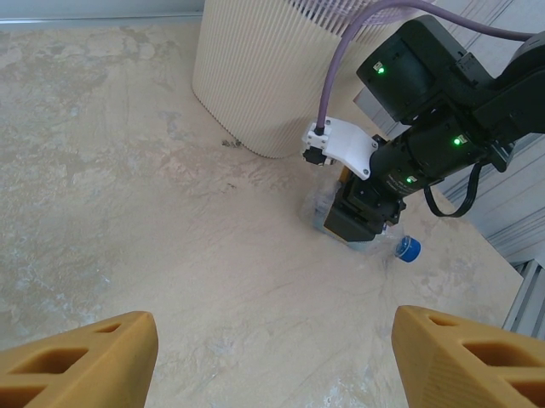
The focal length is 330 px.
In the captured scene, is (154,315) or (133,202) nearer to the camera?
(154,315)

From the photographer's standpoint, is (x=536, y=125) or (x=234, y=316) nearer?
(x=536, y=125)

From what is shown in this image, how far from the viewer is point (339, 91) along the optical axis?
40.3 cm

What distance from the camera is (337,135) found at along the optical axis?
33.6 centimetres

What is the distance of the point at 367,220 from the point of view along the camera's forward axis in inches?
14.10

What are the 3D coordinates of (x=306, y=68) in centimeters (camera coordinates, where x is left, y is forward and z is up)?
(-3.9, 35.2, 14.2)

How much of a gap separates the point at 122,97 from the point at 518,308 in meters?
0.66

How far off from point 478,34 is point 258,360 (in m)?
0.60

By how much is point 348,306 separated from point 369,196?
0.460 feet

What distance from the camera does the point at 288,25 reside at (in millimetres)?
324

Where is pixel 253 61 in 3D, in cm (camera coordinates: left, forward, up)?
(1.8, 37.1, 15.7)

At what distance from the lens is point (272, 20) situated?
329 mm

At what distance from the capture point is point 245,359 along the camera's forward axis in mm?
316

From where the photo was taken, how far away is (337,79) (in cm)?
37.5

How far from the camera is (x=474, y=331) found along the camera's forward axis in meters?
0.07

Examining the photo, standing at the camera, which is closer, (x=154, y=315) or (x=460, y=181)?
(x=154, y=315)

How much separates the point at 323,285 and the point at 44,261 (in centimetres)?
28.9

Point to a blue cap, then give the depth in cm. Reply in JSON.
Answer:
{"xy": [409, 248], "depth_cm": 43.1}
